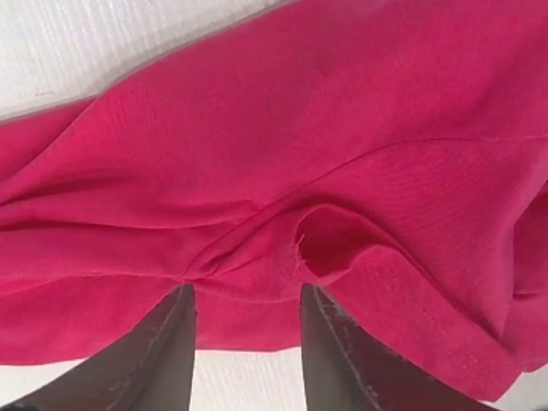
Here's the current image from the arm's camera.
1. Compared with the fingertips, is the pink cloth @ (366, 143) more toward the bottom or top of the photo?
top
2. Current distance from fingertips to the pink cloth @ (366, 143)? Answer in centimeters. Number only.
12
